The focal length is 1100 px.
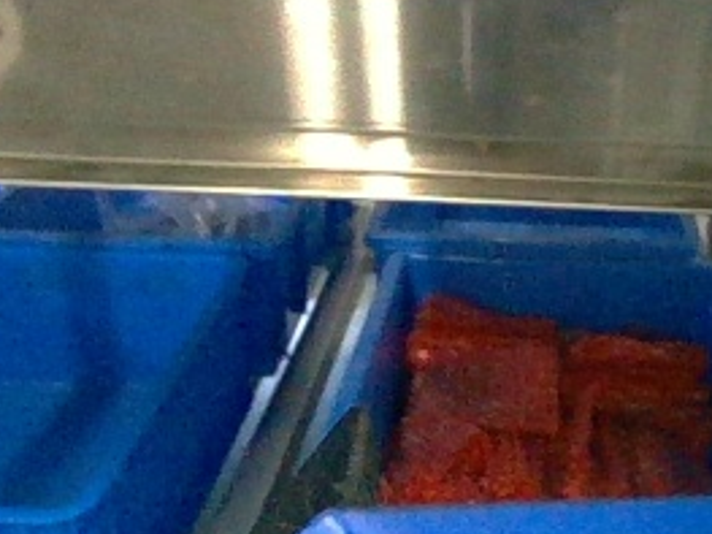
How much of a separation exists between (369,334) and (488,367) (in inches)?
5.26

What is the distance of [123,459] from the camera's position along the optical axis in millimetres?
827

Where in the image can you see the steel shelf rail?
[358,96]

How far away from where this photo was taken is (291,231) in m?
1.217

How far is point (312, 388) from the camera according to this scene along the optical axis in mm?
1180

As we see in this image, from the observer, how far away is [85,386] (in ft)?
3.978

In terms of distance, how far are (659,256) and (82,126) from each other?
0.716 m

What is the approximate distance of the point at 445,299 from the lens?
1113mm

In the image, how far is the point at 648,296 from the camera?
107.6 cm

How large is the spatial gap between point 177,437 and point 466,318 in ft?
0.991

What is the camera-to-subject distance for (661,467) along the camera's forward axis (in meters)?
0.927

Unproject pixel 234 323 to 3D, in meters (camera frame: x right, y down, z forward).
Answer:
(-0.114, 0.055, 1.105)

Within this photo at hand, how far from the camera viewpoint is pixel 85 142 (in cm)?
49.6

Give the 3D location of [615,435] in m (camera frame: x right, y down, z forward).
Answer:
(0.231, 0.151, 0.963)

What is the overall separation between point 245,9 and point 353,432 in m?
0.366
